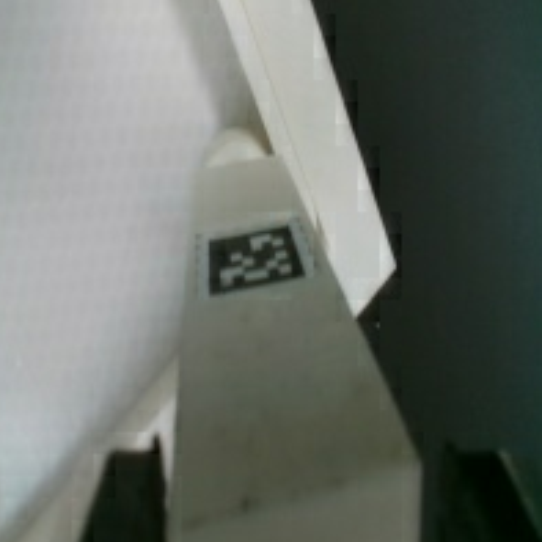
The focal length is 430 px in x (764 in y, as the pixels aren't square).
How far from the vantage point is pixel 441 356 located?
0.711ft

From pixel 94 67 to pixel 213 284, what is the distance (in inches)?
4.40

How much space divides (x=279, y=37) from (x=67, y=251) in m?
0.102

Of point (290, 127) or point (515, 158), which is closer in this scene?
point (290, 127)

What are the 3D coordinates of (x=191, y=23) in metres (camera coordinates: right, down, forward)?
(-0.032, -0.056, 0.174)

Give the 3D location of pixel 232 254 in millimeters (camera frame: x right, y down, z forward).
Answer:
(-9, -2, 100)

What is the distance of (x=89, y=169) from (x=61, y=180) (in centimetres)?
1.1

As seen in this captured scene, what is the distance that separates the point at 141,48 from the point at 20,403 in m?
0.102

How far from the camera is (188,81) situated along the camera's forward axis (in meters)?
0.178

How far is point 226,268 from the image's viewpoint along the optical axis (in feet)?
0.312

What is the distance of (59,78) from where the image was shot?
17.2cm

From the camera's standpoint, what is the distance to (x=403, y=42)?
18.8 centimetres

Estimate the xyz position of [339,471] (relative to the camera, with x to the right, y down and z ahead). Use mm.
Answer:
(9, 14, 54)

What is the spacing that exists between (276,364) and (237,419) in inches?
0.40

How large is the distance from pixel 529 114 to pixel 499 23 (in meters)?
0.029

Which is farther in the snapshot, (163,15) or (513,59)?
(513,59)

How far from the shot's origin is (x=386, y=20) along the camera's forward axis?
0.186 m

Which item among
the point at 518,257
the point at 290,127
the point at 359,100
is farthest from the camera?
the point at 518,257

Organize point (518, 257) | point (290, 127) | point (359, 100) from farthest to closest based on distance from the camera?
1. point (518, 257)
2. point (359, 100)
3. point (290, 127)

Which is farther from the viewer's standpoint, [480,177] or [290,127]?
[480,177]

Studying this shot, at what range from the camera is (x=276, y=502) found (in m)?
0.052

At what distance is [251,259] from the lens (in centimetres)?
9.7

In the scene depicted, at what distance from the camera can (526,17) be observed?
0.193m
